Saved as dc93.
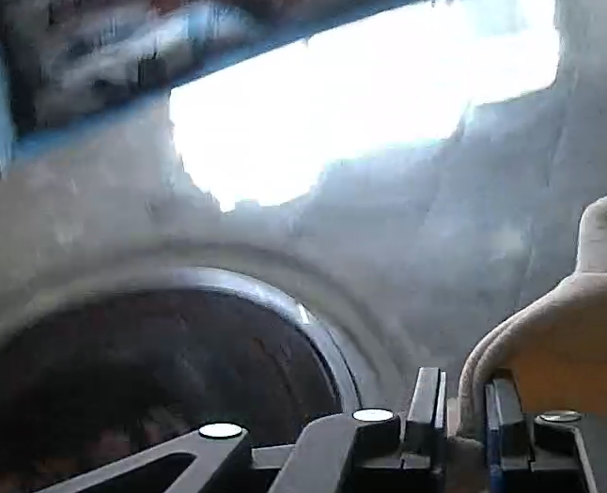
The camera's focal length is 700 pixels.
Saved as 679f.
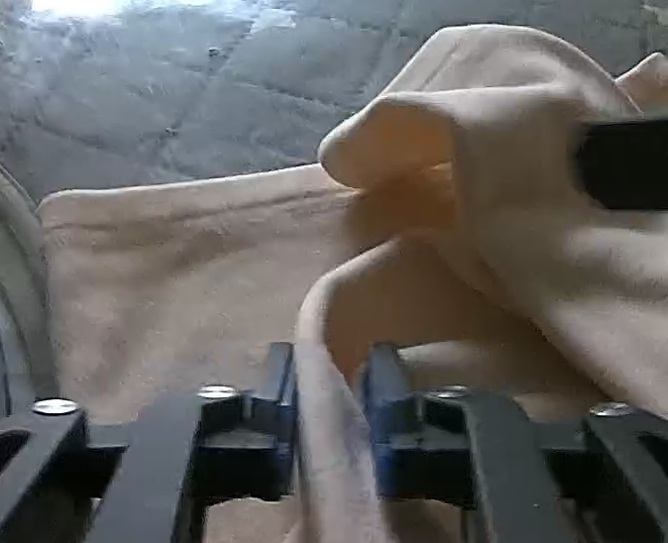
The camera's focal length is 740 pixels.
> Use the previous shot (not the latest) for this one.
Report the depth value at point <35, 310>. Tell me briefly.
Point <35, 310> lies at roughly 358 millimetres from the camera.
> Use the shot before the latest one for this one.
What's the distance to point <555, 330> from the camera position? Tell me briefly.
Measured from the camera, point <555, 330> is 144 millimetres away.
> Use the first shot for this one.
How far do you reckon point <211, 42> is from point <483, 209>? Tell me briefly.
The distance of point <211, 42> from point <483, 209> is about 1448 millimetres.
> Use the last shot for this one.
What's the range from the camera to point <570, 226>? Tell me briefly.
Point <570, 226> lies at roughly 183 millimetres from the camera.
